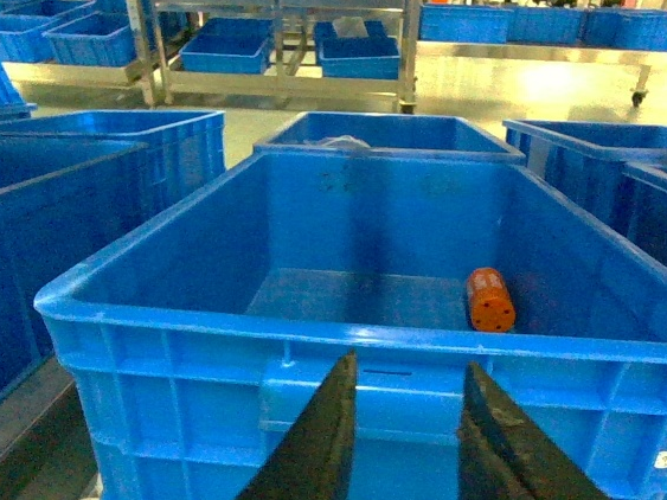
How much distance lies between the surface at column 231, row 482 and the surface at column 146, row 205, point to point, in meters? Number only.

0.511

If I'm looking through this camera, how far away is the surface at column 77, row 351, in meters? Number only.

0.216

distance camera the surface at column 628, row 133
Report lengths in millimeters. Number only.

999

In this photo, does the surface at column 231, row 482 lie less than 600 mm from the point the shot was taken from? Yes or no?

yes

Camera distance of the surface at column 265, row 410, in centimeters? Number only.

19.5

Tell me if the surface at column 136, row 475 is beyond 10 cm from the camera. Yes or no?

yes

